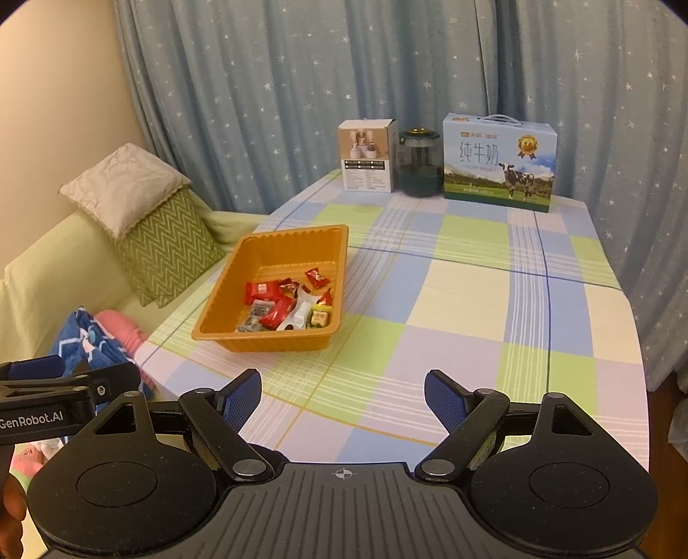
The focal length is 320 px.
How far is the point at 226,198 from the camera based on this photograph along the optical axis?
1.493 m

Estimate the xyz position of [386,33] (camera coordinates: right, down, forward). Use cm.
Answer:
(12.2, -76.0, 69.0)

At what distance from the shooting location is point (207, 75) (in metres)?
0.990

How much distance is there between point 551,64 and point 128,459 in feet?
3.328

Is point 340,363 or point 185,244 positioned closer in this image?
point 340,363

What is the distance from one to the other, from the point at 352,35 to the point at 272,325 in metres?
0.879

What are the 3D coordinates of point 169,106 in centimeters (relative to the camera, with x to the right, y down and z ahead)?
(-80.3, -87.5, 112.0)

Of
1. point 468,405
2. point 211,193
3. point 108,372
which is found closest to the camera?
point 468,405

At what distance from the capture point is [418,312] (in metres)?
0.487

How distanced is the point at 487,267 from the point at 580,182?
0.540m

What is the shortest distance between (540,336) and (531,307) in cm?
6.3

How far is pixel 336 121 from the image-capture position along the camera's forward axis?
0.960 meters

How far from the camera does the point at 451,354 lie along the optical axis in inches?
16.43

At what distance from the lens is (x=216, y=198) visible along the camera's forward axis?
1451 millimetres

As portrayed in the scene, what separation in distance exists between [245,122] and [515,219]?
3.511 feet

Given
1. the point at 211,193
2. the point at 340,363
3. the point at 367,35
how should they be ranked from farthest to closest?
1. the point at 211,193
2. the point at 367,35
3. the point at 340,363

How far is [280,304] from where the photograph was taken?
485 millimetres

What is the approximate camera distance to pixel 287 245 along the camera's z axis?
60.7 cm

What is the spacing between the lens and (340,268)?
0.491m

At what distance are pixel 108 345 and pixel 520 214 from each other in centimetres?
116.2

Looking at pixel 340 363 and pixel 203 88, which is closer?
pixel 340 363

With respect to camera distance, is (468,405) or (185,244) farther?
(185,244)

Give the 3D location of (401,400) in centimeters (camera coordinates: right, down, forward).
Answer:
(7.0, 12.6, 37.7)
